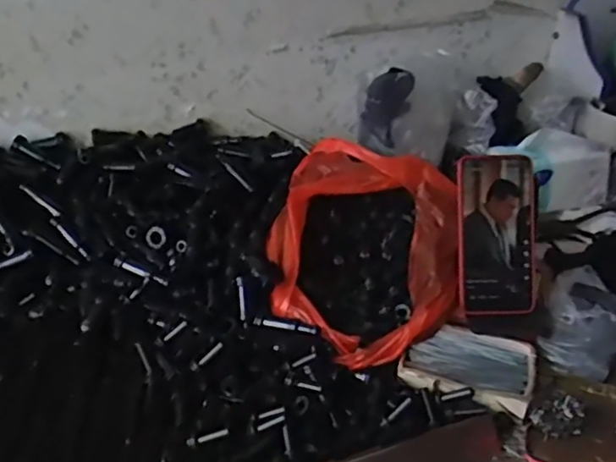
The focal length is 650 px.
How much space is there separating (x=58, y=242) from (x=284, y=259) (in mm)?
270

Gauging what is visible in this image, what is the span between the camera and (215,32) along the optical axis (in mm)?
858

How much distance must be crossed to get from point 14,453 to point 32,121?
46.8cm

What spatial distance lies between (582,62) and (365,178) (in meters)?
0.45

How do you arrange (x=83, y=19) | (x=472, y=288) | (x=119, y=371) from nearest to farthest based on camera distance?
(x=119, y=371) < (x=472, y=288) < (x=83, y=19)

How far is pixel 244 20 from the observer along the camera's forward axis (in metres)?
0.86

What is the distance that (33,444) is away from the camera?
0.54 m

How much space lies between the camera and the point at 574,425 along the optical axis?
1.992 ft

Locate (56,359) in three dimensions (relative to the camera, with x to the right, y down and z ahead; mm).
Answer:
(-239, 122, 616)

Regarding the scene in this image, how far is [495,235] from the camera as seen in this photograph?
2.200ft

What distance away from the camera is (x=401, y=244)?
29.07 inches

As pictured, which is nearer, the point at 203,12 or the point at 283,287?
the point at 283,287

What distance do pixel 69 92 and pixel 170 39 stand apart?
0.15 metres

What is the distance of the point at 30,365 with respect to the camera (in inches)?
24.00

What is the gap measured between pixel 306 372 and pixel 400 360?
0.314ft

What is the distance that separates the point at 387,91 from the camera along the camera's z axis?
33.38 inches

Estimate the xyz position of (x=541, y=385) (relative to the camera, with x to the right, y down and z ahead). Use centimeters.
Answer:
(23.5, 15.6, 65.4)

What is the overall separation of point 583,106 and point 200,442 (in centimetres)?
72.4

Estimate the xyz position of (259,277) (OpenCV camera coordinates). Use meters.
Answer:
(-0.050, 0.048, 0.660)

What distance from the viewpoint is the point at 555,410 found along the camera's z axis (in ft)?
2.02

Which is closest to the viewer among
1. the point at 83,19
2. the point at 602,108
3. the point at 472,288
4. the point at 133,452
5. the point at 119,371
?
the point at 133,452

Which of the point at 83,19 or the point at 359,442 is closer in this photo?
the point at 359,442
